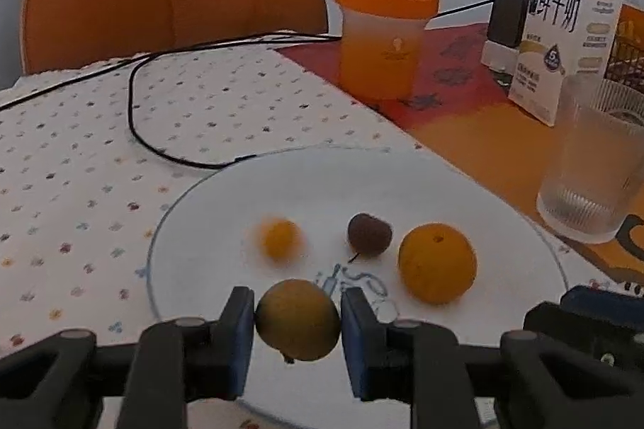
Give your best guess for how wide the orange @ <434, 256> is.
Measured across, the orange @ <434, 256> comes to 0.039 m.

Is the orange @ <434, 256> nearer to the camera than the yellow-green fruit @ <297, 316>, or the other way round?
Between the yellow-green fruit @ <297, 316> and the orange @ <434, 256>, the one more in the foreground is the yellow-green fruit.

Any idea how far the yellow-green fruit @ <297, 316> is from the orange @ <434, 256>?
The yellow-green fruit @ <297, 316> and the orange @ <434, 256> sit about 0.136 m from each other.

